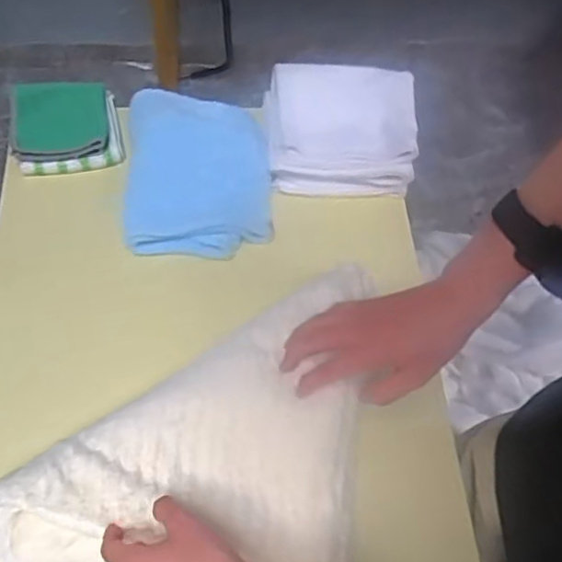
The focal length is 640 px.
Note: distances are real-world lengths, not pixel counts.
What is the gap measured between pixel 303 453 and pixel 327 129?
406 millimetres

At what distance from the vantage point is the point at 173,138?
76.5 cm

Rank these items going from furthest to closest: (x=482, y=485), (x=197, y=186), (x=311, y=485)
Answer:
(x=197, y=186) → (x=482, y=485) → (x=311, y=485)

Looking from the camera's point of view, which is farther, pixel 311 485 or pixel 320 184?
pixel 320 184

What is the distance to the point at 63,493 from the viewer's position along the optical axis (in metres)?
0.499

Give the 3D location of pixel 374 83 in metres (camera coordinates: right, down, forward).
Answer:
(0.107, -0.239, 0.810)

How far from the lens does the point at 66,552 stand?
522 millimetres

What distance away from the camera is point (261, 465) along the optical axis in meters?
0.536

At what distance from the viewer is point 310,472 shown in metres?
0.536

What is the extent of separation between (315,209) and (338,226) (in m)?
0.039

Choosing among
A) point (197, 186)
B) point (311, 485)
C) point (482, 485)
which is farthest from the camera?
point (197, 186)

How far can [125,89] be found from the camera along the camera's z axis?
2064mm

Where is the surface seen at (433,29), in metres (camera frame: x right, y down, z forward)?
(0.401, -0.685, 1.861)

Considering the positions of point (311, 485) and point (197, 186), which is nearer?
point (311, 485)

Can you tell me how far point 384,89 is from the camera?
80.6cm

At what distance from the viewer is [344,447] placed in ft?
1.846

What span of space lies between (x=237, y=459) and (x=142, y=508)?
9.0 cm

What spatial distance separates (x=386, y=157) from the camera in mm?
775

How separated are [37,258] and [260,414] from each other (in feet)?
1.216

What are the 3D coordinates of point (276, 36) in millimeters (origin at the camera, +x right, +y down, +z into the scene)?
(-26, -681, 1826)

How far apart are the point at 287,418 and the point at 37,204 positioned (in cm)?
42.1

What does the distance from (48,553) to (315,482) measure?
23.9 centimetres
